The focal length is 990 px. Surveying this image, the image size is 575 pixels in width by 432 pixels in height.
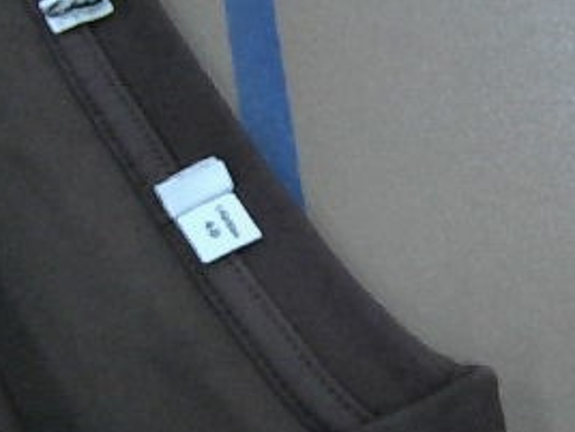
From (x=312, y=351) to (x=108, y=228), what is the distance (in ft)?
0.15

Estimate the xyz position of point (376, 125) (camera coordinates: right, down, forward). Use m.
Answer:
(0.017, -0.018, 0.193)

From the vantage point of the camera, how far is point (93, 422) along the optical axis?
0.18 m

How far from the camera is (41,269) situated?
0.19m

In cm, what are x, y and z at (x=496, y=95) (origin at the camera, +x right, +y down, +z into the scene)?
(4.1, -2.4, 19.2)

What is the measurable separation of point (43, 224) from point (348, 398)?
68 millimetres

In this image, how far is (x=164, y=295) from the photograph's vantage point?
18.6 centimetres

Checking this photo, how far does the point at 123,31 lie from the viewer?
20.8cm

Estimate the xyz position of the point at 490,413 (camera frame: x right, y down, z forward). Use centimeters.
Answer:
(3.5, 3.4, 16.7)

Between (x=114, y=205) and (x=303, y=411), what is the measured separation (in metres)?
0.06

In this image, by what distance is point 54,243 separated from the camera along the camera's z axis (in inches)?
7.62

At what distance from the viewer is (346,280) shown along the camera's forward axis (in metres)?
0.18

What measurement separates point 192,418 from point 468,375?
49mm

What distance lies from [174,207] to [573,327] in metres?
0.08

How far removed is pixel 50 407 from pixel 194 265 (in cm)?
3.6

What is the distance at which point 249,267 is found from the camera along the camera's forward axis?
0.18 m

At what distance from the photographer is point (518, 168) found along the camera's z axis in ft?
0.61

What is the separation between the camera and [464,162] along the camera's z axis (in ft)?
0.62
